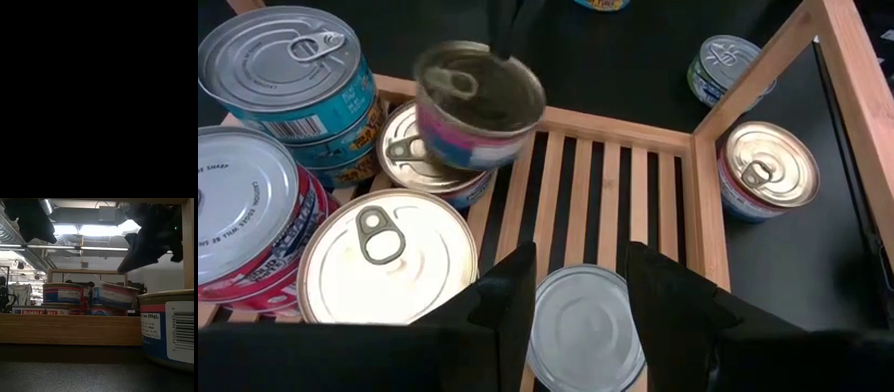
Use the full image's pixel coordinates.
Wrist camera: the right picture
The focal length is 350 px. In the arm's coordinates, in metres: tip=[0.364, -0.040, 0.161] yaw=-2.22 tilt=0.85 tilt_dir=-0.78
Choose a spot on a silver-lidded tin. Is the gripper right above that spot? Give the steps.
Silver-lidded tin: pixel (586, 328)
Where the gripper would land: (530, 331)
Offset right in the picture ≈ 0.033 m
Offset up in the picture ≈ -0.002 m
Picture right, in the arm's axes = (cos(yaw), sin(yaw)) = (cos(-2.22), sin(-2.22)) = (-0.605, -0.797)
Picture up, in the arm's axes = (-sin(yaw), cos(yaw)) = (0.797, -0.605)
Move = offset right * picture right + offset up * picture up = 0.033 * (-0.605, -0.797) + (-0.002) * (0.797, -0.605) = (-0.022, -0.025) m
Goal = tip + move = (0.364, -0.040) + (-0.022, -0.025) = (0.342, -0.065) m
Length of the move = sqrt((-0.022)^2 + (-0.025)^2) = 0.033 m
Lined up (within 0.02 m)? 0.033 >= 0.02, so no
